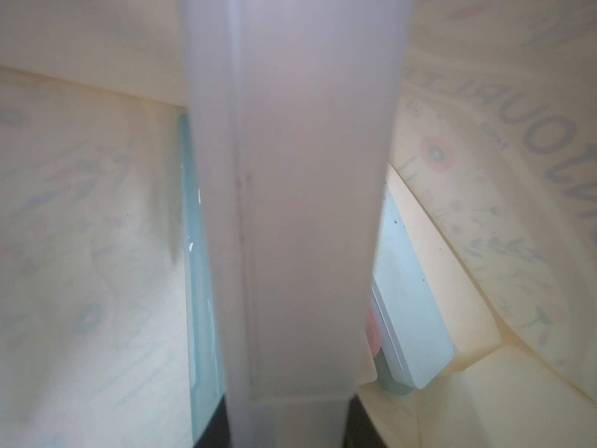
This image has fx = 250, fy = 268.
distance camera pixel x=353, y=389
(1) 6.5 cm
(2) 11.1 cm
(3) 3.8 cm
(1) 6.5 cm
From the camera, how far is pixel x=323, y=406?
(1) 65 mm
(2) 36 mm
(1) 65 mm
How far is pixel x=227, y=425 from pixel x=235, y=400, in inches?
0.3 in
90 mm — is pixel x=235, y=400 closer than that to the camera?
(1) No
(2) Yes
(2) Yes
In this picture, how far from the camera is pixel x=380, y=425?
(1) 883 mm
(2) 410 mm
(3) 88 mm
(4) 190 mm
(4) 190 mm
